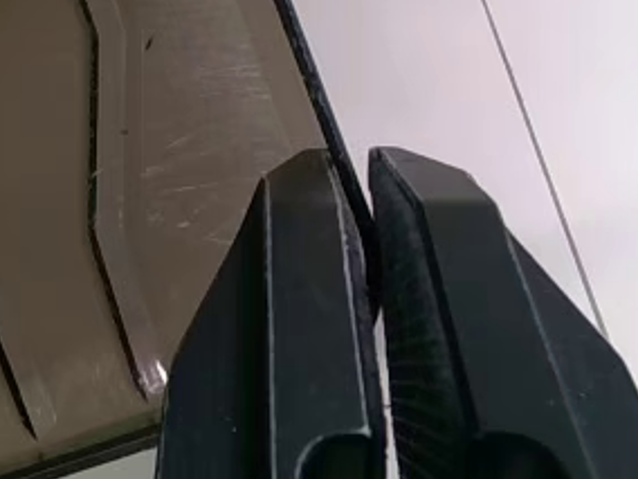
Say which is nearer to the lens: the spot at <349, 167> or the spot at <452, 288>. Tell me briefly.
Answer:
The spot at <452, 288>, I think.
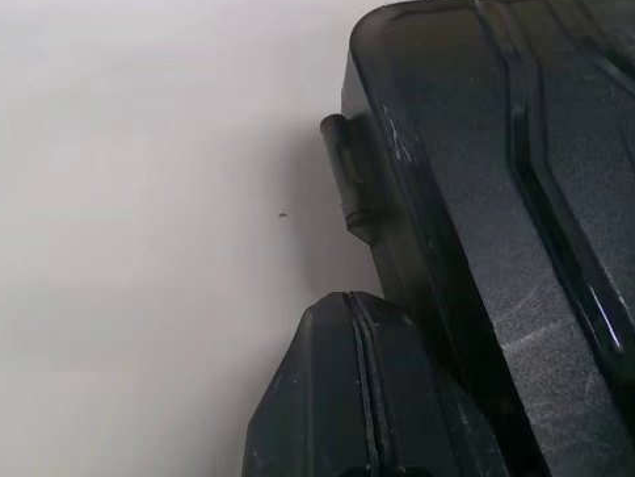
Say which is nearer to the lens: the spot at <100, 358> or the spot at <273, 396>. Tell me briefly.
Answer:
The spot at <273, 396>, I think.
